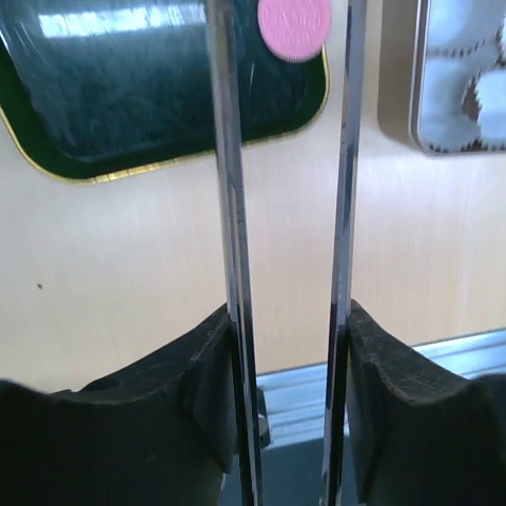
Q1. How big is the gap between the gripper tips and the pink round cookie at (293, 25)?
A) 16.2cm B) 37.9cm C) 24.8cm
A1. A) 16.2cm

Q2. Tell the distance of the fingers tips to the dark green tray at (99, 83).
A) 35.3cm B) 19.1cm
A2. B) 19.1cm

